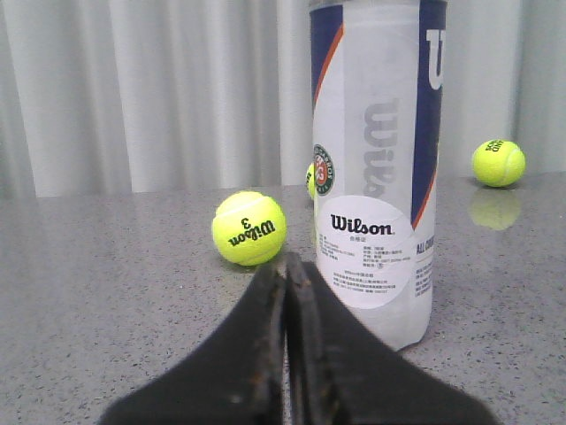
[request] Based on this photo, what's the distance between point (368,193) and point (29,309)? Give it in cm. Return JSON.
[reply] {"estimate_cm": 28.3}
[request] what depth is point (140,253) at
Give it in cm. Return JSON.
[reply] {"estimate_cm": 44.1}
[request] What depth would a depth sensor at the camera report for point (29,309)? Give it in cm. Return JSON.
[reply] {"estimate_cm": 34.4}
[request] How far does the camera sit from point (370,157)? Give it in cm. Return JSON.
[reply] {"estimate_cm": 23.3}
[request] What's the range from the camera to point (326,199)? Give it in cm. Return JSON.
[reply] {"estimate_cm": 25.5}
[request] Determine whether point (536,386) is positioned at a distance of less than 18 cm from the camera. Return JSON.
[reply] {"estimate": false}
